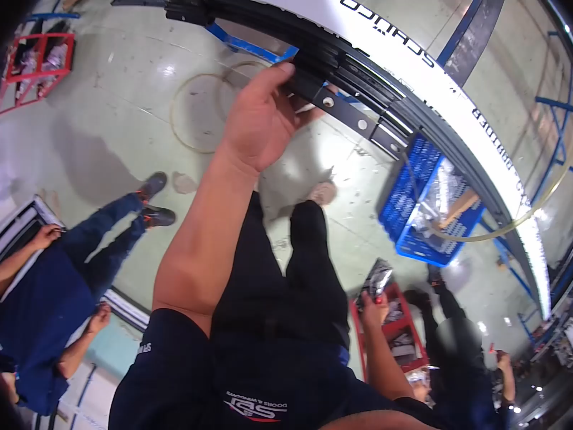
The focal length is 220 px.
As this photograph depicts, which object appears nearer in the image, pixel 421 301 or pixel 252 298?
pixel 252 298

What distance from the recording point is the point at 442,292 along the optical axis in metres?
1.14

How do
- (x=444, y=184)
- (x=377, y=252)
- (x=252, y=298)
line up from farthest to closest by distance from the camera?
(x=377, y=252) → (x=444, y=184) → (x=252, y=298)

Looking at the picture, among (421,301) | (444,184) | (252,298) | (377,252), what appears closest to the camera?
(252,298)

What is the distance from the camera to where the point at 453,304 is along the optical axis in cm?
103.0

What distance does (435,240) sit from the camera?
1054 millimetres

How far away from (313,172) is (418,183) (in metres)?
0.53

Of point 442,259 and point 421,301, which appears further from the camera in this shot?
point 421,301

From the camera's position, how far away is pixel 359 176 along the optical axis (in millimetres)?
1112

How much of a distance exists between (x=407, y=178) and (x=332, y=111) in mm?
952

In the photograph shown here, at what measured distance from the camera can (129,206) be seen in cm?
101.9

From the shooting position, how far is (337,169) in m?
1.11

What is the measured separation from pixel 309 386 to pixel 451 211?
1157 millimetres

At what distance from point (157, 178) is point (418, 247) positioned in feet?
4.87

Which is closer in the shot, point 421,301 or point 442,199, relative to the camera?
point 442,199

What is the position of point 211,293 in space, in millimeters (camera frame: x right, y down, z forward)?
(-101, 104, 270)

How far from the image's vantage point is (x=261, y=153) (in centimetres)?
23.8

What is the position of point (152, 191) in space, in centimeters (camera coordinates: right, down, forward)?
(-77.6, -13.8, 109.9)

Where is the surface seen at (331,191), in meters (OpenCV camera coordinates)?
(0.230, -0.120, 1.115)

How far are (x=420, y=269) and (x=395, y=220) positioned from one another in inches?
27.45

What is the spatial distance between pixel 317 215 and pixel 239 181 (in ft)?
2.58

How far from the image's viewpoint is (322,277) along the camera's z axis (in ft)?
2.23

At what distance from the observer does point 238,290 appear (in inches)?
21.70
